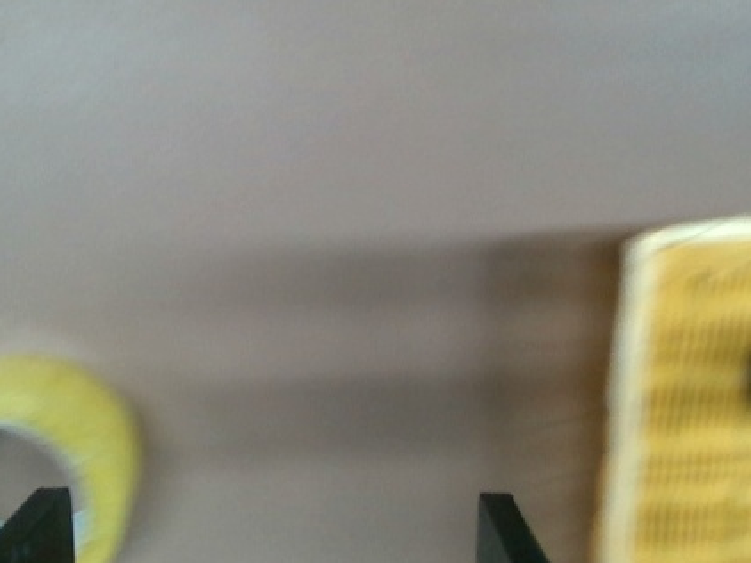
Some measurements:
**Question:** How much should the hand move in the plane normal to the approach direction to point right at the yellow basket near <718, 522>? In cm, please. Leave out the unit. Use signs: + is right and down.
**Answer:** (22.9, 11.1)

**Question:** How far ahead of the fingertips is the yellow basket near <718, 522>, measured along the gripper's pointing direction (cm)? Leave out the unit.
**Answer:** 20.1

